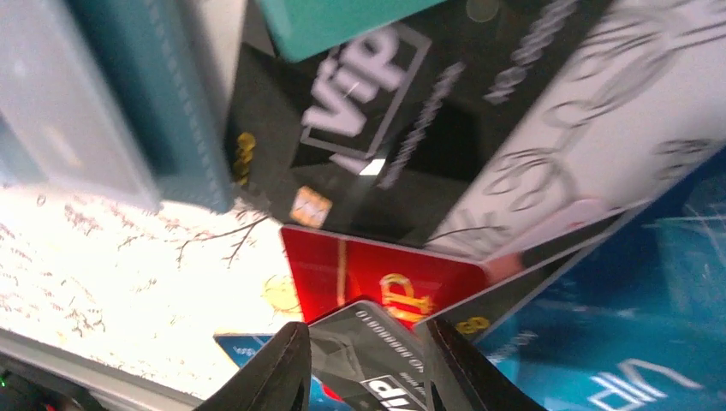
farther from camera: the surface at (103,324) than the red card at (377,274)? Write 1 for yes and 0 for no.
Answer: 1
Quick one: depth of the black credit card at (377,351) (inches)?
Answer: About 4.4 in.
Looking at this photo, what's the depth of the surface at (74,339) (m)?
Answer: The surface at (74,339) sits about 0.247 m away.
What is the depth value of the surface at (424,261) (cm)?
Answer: Looks like 8.6 cm.
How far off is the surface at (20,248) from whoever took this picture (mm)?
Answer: Somewhere near 187 mm.
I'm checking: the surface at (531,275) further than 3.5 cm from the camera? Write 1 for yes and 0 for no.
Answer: 1
